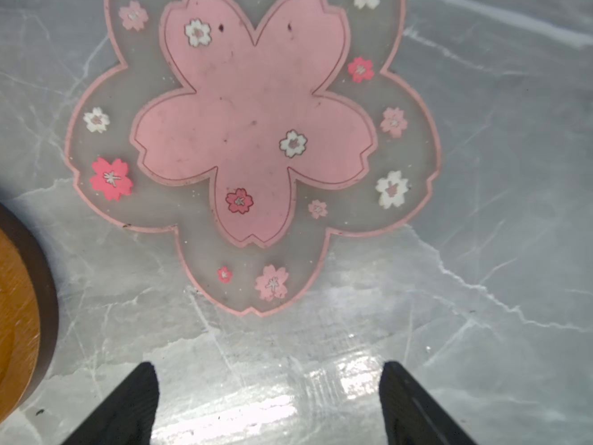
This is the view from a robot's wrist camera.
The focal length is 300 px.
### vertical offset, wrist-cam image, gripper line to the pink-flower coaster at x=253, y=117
6.2 centimeters up

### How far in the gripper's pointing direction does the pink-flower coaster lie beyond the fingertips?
6.8 centimeters

